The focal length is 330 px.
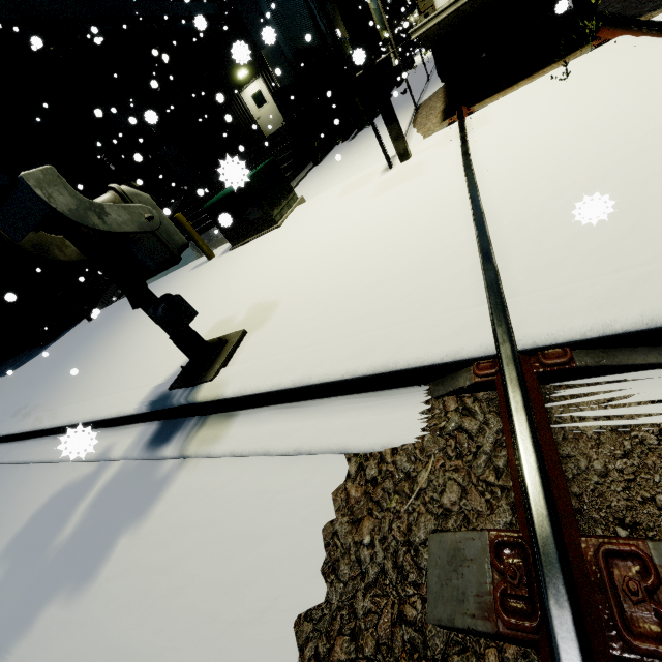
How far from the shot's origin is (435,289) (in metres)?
2.36

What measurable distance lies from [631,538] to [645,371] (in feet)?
2.46

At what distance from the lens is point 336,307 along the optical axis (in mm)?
2891

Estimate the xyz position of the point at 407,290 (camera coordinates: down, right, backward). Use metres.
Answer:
(-0.31, 0.58, -2.52)

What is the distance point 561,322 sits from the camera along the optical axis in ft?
5.18

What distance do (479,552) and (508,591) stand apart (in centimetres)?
15

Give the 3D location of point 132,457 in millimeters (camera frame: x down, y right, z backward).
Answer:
(1244, -1945, -3250)

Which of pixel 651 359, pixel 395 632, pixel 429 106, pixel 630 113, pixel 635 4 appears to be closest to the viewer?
pixel 395 632

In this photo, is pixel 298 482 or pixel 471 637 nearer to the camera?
pixel 471 637

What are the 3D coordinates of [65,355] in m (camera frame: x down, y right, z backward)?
(0.63, -6.89, -8.59)

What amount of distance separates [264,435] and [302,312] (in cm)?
121

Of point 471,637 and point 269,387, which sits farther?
point 269,387

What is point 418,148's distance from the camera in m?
5.48

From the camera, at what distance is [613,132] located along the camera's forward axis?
8.68ft

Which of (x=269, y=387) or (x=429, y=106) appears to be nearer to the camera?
(x=269, y=387)

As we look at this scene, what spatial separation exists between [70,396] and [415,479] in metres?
5.90

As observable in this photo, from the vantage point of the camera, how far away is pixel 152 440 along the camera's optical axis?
3.26 meters

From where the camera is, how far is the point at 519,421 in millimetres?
1278

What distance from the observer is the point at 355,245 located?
3.73m

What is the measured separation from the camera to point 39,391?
6.88m

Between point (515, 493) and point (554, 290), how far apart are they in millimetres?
1072

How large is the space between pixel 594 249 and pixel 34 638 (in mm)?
4323

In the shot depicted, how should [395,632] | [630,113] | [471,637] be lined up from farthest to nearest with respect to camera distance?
[630,113] → [395,632] → [471,637]
